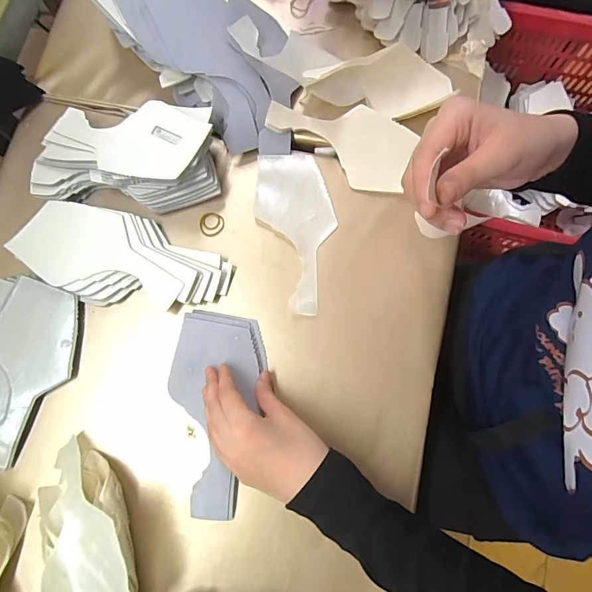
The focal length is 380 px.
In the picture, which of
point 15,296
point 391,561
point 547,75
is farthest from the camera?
point 547,75

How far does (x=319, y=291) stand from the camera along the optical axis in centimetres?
39.6

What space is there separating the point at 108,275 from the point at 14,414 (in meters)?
0.16

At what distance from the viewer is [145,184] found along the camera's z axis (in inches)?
15.31

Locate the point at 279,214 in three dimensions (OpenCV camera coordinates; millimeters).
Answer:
(-18, -89, 409)

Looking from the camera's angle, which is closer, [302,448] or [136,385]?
[302,448]

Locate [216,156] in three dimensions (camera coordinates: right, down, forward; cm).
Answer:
(-9.1, -16.1, 43.5)

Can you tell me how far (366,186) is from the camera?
1.367ft

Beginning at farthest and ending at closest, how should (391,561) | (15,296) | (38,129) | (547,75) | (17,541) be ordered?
(547,75) → (38,129) → (15,296) → (17,541) → (391,561)

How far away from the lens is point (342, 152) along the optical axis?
419 mm

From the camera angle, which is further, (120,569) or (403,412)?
(403,412)

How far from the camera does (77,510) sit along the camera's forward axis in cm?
32.1

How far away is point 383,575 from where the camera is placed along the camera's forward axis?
28.9cm

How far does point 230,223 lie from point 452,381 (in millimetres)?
315

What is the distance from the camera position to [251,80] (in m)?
0.40

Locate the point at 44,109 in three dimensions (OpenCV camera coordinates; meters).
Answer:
(-0.301, -0.222, 0.451)

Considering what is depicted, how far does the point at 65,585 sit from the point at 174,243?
1.035 feet

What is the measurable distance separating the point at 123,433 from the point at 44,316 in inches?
5.70

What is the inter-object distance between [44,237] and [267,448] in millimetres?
319

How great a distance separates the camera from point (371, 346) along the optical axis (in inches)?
15.17

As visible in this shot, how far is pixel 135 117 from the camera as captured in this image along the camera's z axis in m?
0.40

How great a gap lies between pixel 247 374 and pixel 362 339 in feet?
0.40

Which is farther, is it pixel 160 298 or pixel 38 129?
pixel 38 129
